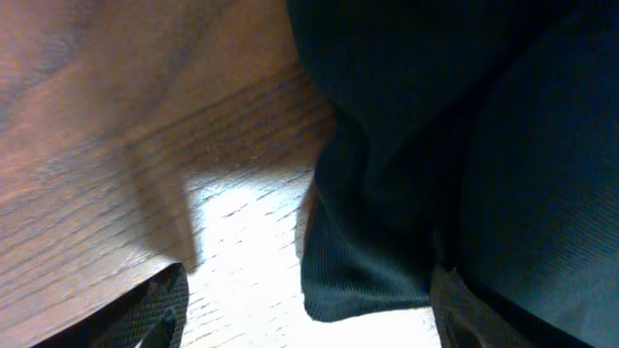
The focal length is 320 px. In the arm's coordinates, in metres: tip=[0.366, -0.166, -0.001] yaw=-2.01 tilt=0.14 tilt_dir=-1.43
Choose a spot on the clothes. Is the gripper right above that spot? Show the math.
Clothes: pixel (464, 145)
Spot straight below the gripper: (304, 276)
Offset right in the picture ≈ 0.045 m
Offset up in the picture ≈ 0.042 m
Picture right, in the arm's axes = (cos(yaw), sin(yaw)) = (cos(-2.01), sin(-2.01)) = (-0.425, -0.905)
Picture up, in the arm's axes = (-sin(yaw), cos(yaw)) = (0.905, -0.425)
Move = offset right × picture right + offset up × picture up = 0.045 × (-0.425, -0.905) + 0.042 × (0.905, -0.425) = (0.019, -0.059) m
Target = tip + move = (0.366, -0.166) + (0.019, -0.059) = (0.385, -0.225) m
Length of the move = √(0.019² + (-0.059)²) = 0.062 m
Lined up (within 0.02 m)? 0.062 ≥ 0.02, so no
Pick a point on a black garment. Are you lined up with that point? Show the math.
Black garment: pixel (436, 145)
Spot straight below the gripper: (304, 276)
Offset right in the picture ≈ 0.036 m
Offset up in the picture ≈ 0.043 m
Picture right, in the arm's axes = (cos(yaw), sin(yaw)) = (cos(-2.01), sin(-2.01)) = (-0.425, -0.905)
Picture up, in the arm's axes = (-sin(yaw), cos(yaw)) = (0.905, -0.425)
Move = offset right × picture right + offset up × picture up = 0.036 × (-0.425, -0.905) + 0.043 × (0.905, -0.425) = (0.024, -0.051) m
Target = tip + move = (0.366, -0.166) + (0.024, -0.051) = (0.390, -0.217) m
Length of the move = √(0.024² + (-0.051)²) = 0.056 m
Lined up (within 0.02 m)? 0.056 ≥ 0.02, so no
